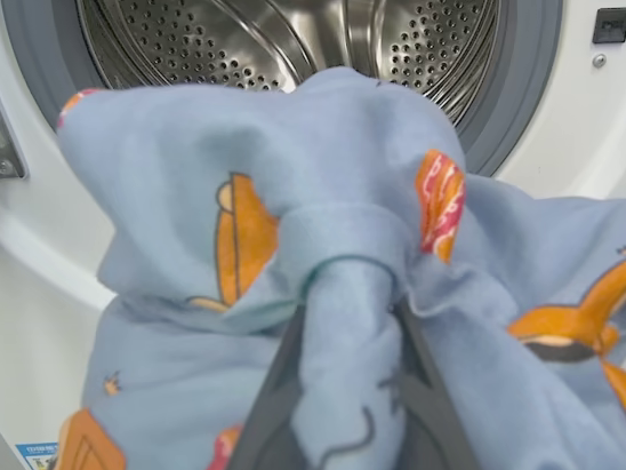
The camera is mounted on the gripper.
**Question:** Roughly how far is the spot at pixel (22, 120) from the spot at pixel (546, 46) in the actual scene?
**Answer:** Roughly 0.322 m.

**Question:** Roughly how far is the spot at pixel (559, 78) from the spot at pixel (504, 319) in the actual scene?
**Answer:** Roughly 0.296 m.

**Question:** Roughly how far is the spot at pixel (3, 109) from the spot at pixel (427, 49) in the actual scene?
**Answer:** Roughly 0.476 m.

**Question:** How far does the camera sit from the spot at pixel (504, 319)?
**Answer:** I'd say 0.098 m.

